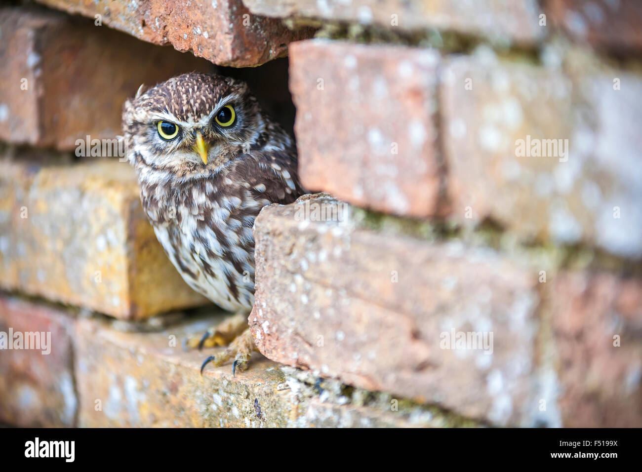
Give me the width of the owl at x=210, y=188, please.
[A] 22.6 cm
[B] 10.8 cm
B
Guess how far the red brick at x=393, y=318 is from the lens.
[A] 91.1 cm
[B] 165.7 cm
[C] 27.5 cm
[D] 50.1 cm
D
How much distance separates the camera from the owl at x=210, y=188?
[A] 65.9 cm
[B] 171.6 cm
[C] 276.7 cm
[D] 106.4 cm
A
